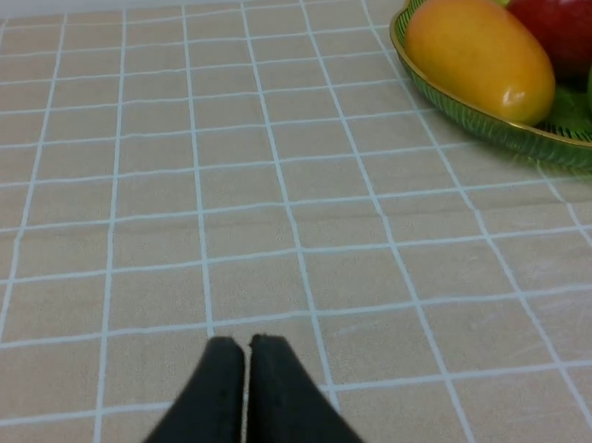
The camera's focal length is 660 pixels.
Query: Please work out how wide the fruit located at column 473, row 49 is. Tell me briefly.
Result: It's about 5.9 centimeters across.
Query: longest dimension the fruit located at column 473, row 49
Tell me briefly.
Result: Somewhere around 9.8 centimeters.
